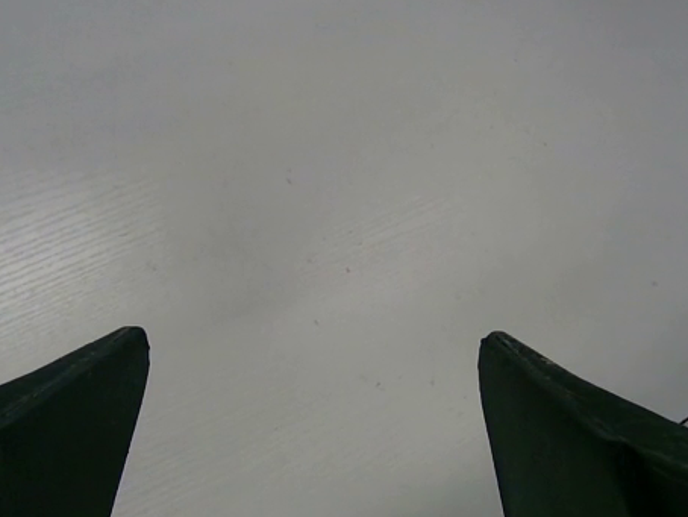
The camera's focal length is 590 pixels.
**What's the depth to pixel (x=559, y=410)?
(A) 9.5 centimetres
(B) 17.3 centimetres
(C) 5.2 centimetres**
A

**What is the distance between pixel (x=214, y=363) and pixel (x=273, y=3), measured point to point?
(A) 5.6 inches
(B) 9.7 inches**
B

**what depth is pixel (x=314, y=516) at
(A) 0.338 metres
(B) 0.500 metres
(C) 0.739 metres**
A

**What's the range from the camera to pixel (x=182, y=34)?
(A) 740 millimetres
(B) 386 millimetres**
B

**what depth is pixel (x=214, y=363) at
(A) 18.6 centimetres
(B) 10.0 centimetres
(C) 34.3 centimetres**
C

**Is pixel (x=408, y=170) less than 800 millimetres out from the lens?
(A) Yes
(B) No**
A

